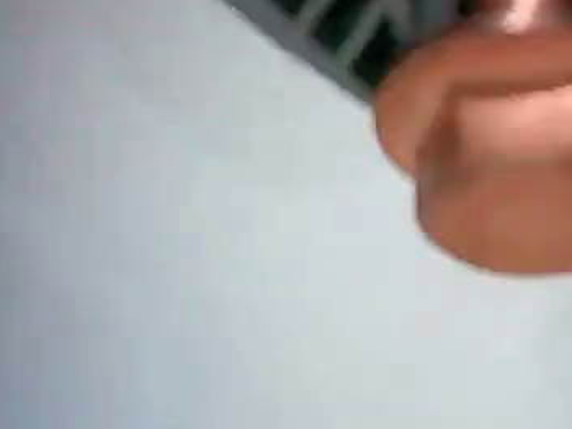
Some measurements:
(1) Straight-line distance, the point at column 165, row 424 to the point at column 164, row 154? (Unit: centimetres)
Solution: 7.6
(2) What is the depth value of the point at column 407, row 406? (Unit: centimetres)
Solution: 18.4
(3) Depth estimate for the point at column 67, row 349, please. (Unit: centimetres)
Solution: 18.6
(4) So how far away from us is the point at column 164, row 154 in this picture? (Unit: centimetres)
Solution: 16.1
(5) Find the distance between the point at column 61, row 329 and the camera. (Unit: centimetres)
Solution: 18.4
